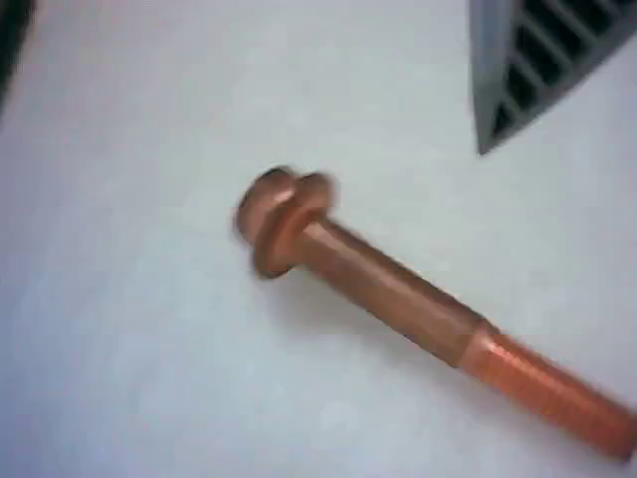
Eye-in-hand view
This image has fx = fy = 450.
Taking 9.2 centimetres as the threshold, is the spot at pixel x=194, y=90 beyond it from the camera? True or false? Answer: true
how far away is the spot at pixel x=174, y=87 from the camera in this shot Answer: 15 centimetres
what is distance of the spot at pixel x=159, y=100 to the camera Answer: 15 centimetres
